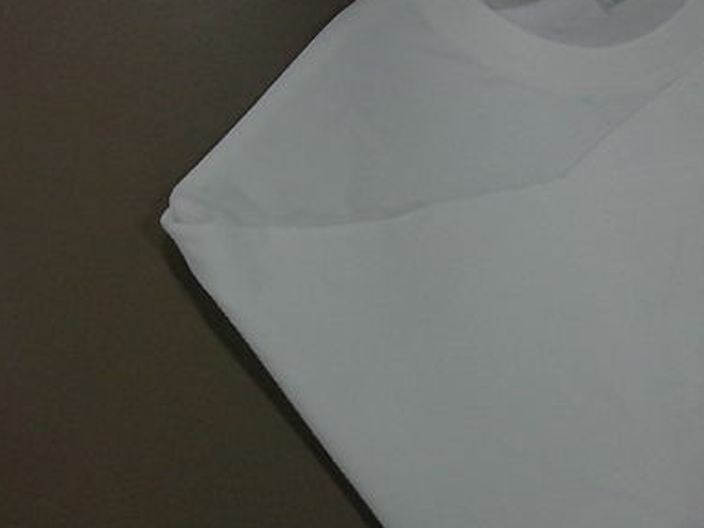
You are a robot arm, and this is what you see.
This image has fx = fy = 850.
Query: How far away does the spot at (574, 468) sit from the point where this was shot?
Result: 0.362m.
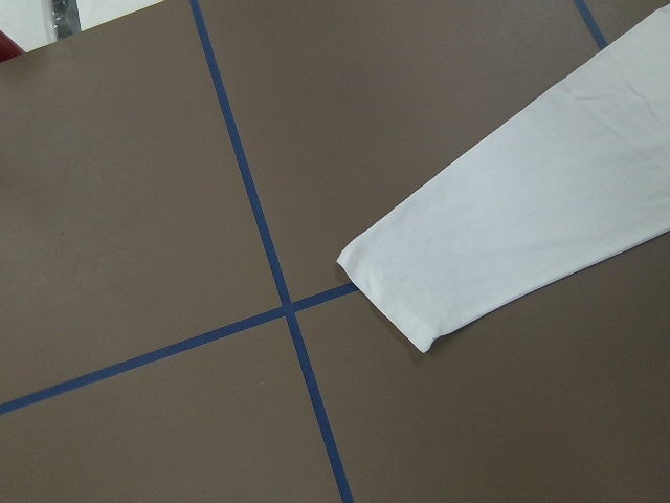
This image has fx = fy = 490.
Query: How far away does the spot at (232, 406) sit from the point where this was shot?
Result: 0.473m.
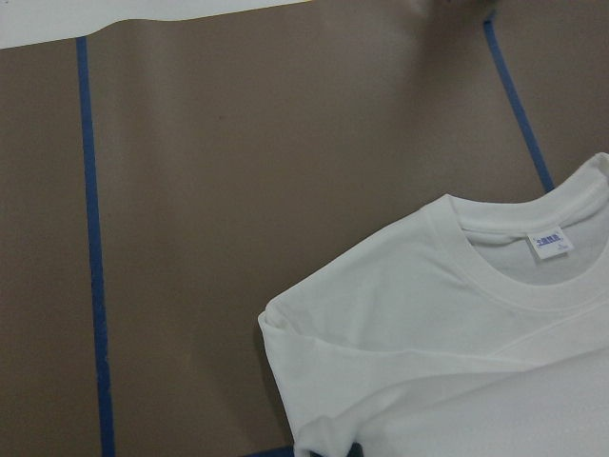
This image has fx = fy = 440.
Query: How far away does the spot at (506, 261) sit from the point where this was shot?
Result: 0.375m.
